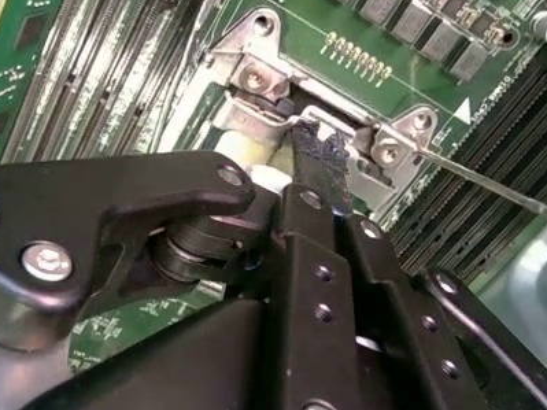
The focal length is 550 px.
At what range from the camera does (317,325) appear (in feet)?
0.26

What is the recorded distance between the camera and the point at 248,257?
11.6cm

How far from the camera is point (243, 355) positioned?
77 mm

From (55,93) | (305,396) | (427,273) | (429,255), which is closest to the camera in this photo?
(305,396)

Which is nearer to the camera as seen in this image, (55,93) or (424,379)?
(424,379)

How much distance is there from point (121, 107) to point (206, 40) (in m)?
0.03

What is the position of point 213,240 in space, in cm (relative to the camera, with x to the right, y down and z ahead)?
(-1.2, 0.7, 10.9)

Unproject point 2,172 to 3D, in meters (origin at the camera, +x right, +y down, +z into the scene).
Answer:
(-0.040, -0.005, 0.080)

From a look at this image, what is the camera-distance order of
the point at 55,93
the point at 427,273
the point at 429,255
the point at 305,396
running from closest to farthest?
the point at 305,396 → the point at 427,273 → the point at 55,93 → the point at 429,255

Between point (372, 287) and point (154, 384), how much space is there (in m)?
0.05

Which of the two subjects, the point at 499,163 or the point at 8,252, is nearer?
the point at 8,252

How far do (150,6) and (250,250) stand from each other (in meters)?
0.07

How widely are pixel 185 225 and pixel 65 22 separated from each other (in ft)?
0.24

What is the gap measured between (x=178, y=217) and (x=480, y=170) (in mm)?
109

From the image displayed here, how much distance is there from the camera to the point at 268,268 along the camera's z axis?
0.349 ft

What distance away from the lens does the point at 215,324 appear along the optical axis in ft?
0.26

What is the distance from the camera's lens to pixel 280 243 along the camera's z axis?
10.1 cm

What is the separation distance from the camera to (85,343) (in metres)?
0.21

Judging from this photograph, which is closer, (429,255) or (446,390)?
(446,390)

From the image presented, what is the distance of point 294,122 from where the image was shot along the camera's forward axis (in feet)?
0.52

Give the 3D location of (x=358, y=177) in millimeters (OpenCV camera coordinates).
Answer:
(25, -8, 161)

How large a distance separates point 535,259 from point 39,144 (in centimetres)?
16.7

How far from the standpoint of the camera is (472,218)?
0.598 ft
